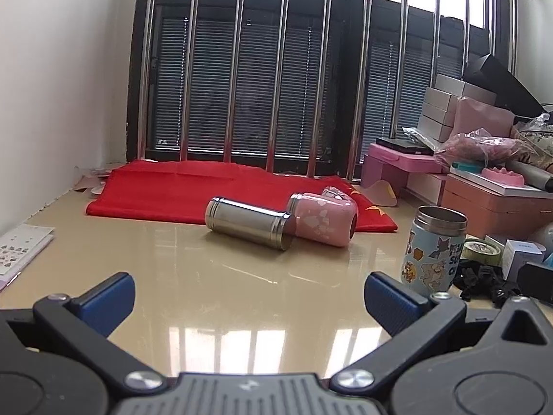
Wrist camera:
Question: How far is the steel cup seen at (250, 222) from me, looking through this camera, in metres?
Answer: about 0.606 metres

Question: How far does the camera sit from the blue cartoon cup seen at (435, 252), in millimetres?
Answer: about 437 millimetres

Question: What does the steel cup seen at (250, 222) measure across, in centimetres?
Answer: about 5.7 centimetres

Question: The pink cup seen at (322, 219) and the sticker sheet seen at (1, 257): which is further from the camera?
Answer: the pink cup

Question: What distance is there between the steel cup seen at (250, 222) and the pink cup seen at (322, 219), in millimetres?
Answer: about 124 millimetres

